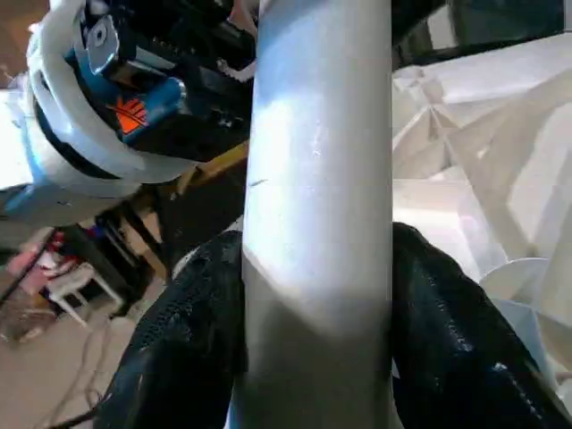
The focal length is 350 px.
Tell me how far into the scene the spot at (388,152) sits, measured from the camera.
Answer:
9.4 cm
How far is it from the tube @ (322,179) over to the spot at (285,162)?
Answer:
1.1 cm
How far is the spot at (233,238) from me, looking through this camera?
Answer:
9.8 cm
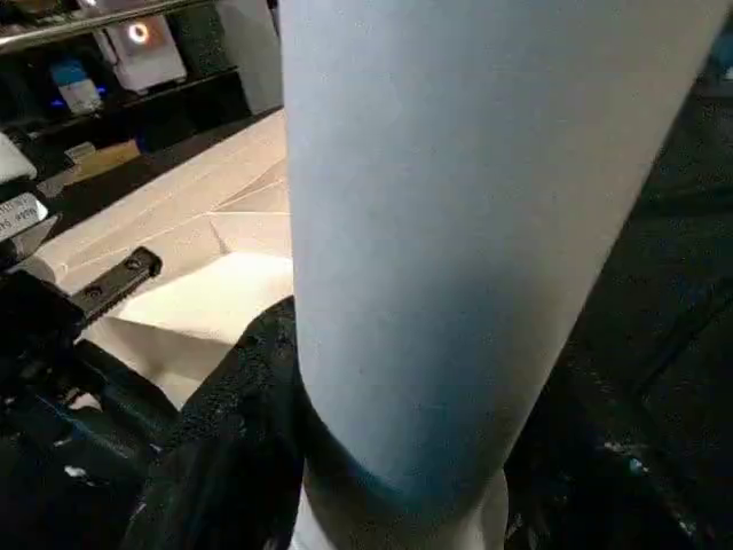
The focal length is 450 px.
Tell me how far into the scene the spot at (409,434) sits, measured from the camera.
Answer:
6.4 cm
How far is it from the leg @ (458,229) over to the spot at (272,386)?
Answer:
3.9 cm
How far is the spot at (323,511) from me, looking through this camera?
Answer:
8.2 cm
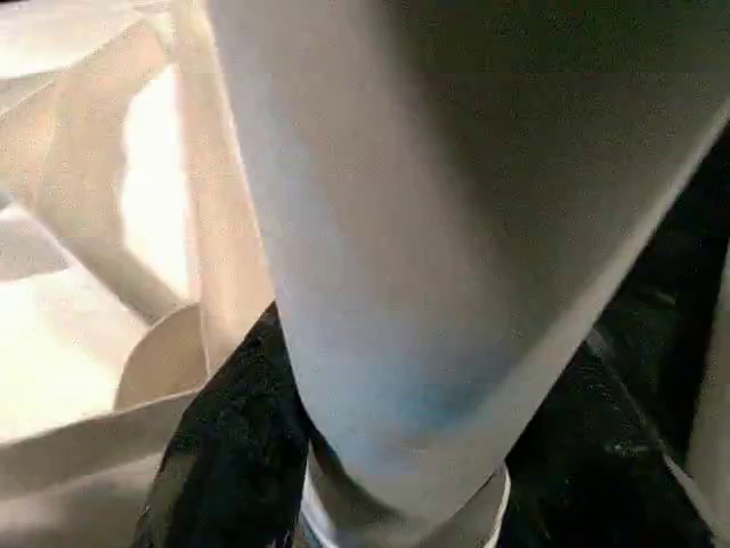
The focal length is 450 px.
Tell me how far into the scene the spot at (691,275) sits, measured from the camera.
Answer:
21.9 cm
How far is it from the spot at (691,275) over to the spot at (281,502)?
Answer:
23.0 cm
How far is the spot at (260,444) from me, looking through this camera?
Answer:
7.1 cm
